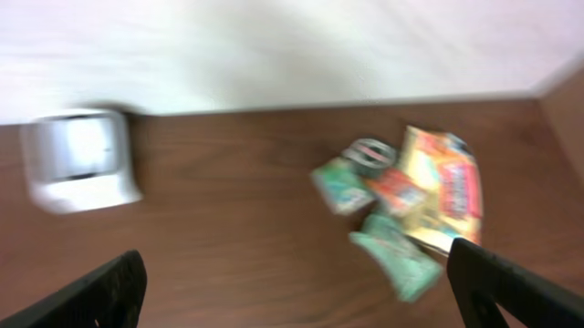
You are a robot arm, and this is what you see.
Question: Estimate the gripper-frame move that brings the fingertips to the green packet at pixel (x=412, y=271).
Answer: 16.6 centimeters to the right, 23.0 centimeters down, 23.2 centimeters forward

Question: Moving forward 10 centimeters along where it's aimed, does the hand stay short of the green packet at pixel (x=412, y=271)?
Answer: Yes

